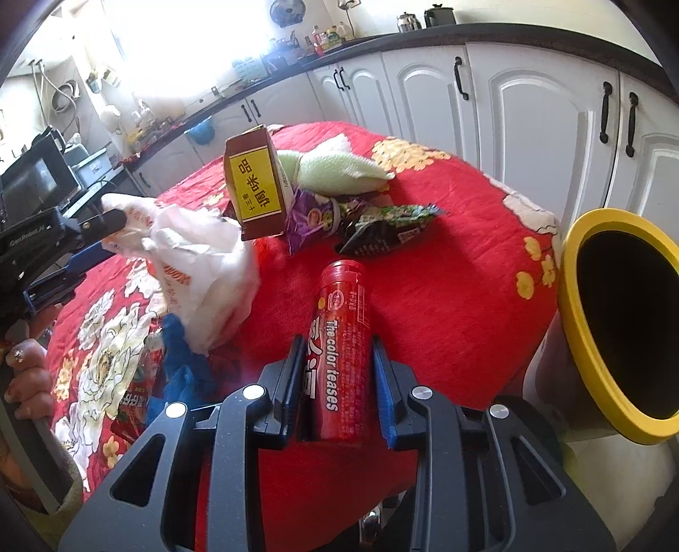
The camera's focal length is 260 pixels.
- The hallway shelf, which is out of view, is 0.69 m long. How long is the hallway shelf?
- 0.69 m
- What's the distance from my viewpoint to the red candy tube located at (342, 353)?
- approximately 3.9 inches
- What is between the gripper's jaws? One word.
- Tube
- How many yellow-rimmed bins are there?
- There is one yellow-rimmed bin.
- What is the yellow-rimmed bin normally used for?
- It is normally used for holding trash.
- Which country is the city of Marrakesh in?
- Morocco
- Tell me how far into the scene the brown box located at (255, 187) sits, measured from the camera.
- approximately 5.0 inches
